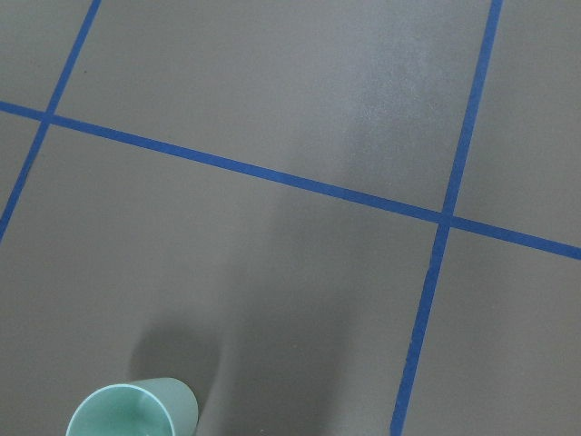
Camera-to-green cup located at (132, 411) range?
A) 13 cm B) 8 cm C) 35 cm D) 22 cm
=> C) 35 cm
Can you tell how far the spot at pixel (379, 195) is from the camera?
A) 38 cm B) 77 cm
=> A) 38 cm
What depth does the camera see the spot at pixel (180, 49) at?
A) 28 cm B) 43 cm C) 13 cm D) 19 cm
=> B) 43 cm
